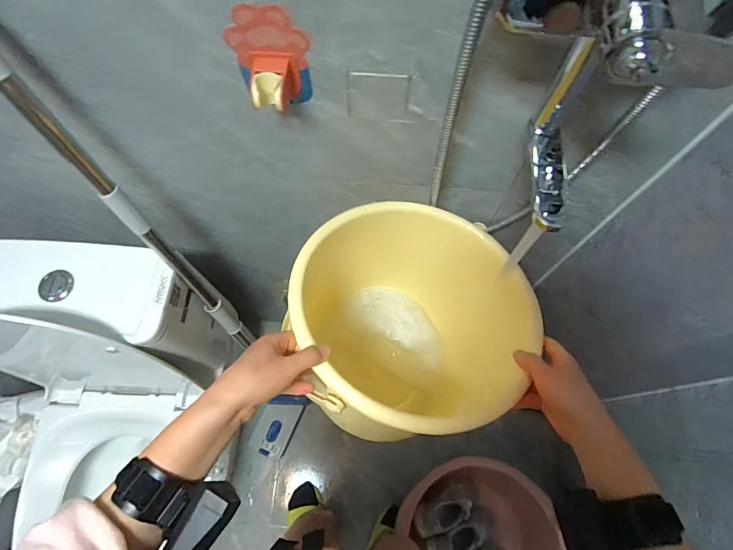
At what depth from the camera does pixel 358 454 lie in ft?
4.358

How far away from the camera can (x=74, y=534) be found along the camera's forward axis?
286mm

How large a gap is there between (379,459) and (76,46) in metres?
1.273

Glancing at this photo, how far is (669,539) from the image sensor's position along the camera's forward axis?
0.332 meters

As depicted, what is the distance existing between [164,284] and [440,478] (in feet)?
3.106

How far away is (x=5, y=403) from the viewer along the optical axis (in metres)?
1.069

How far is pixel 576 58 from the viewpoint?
1.125 ft

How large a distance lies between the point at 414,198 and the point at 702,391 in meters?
0.640

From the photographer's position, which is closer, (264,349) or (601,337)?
(264,349)

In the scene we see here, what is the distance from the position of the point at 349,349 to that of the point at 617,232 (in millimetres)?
481

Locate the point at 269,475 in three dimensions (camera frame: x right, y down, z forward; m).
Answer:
(-0.311, 0.640, 1.285)

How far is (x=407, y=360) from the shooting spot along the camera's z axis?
71.4 cm

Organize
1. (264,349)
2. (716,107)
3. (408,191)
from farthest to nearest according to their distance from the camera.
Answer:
(408,191), (716,107), (264,349)

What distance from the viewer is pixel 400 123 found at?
506mm

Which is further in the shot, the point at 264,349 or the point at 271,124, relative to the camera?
the point at 271,124

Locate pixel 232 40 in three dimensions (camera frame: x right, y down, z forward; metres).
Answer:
(-0.139, -0.244, 0.417)

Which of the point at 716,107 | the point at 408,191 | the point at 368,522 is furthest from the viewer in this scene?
the point at 368,522

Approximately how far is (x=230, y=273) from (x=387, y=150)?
0.608 metres

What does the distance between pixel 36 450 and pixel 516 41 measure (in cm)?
120.0

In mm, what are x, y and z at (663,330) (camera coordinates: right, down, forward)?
(416, 77, 563)

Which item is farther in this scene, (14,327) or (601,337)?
(14,327)

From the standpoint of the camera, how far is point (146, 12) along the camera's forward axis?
40.3 cm

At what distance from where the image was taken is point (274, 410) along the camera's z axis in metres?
1.349
